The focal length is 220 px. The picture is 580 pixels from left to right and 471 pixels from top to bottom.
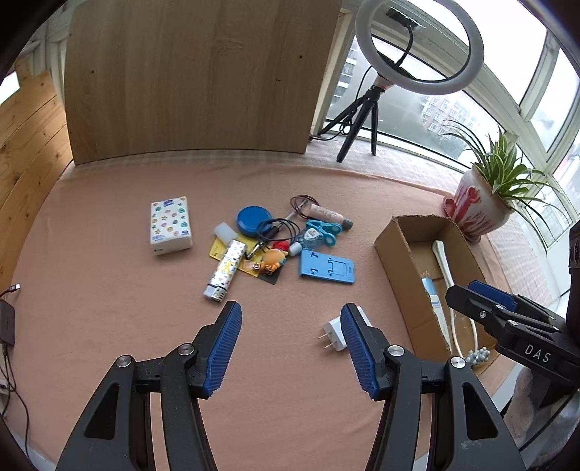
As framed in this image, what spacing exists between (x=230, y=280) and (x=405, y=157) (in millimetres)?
657

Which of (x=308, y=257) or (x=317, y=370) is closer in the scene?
(x=317, y=370)

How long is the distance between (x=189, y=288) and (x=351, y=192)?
33.8 centimetres

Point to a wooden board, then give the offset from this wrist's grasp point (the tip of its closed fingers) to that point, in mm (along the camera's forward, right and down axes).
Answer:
(199, 79), offset (177, -169, -343)

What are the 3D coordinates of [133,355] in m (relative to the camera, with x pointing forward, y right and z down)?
(0.184, -0.178, 0.127)

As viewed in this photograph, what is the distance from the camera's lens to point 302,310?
26.5 centimetres

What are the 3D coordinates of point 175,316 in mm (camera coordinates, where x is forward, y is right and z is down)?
(225, -133, 84)

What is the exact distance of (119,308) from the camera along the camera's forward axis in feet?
0.69

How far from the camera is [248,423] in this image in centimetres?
17.5

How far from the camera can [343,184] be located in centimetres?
42.9

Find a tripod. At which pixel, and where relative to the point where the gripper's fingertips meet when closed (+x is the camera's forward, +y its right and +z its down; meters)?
(373,109), offset (0.294, 0.195, -0.350)

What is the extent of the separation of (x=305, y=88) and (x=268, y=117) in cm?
9.5

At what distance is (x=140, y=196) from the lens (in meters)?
0.31

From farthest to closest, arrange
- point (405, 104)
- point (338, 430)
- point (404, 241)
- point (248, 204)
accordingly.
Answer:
point (405, 104), point (248, 204), point (404, 241), point (338, 430)

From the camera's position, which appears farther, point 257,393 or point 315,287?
point 315,287

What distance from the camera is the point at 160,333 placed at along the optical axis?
0.21 meters

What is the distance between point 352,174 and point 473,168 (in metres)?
0.30

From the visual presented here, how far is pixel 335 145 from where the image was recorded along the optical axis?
0.53 meters

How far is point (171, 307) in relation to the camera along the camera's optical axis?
0.23 meters
